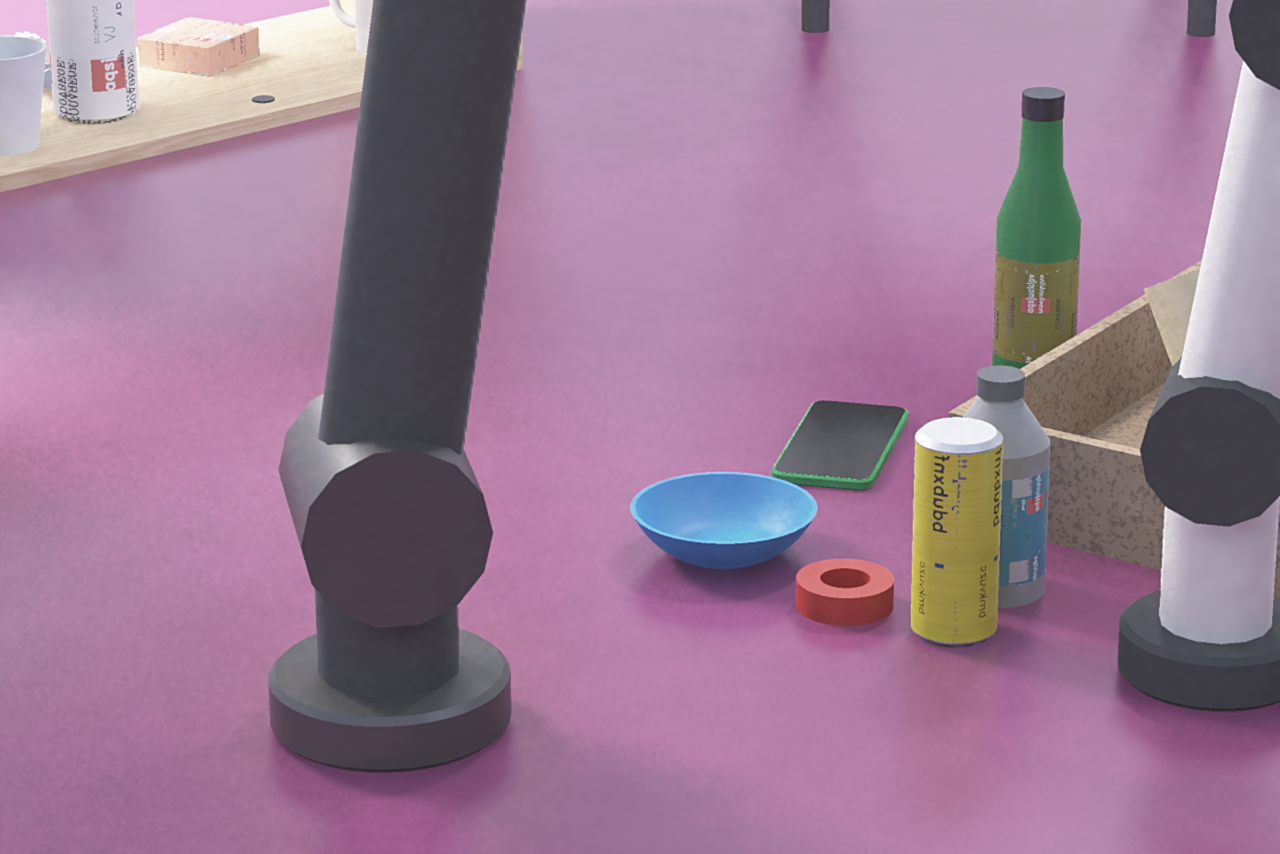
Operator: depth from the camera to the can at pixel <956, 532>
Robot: 2.18 m.
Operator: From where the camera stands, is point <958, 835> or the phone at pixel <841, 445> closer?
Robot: Point <958, 835>.
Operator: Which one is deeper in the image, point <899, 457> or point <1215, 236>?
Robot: Point <899, 457>.
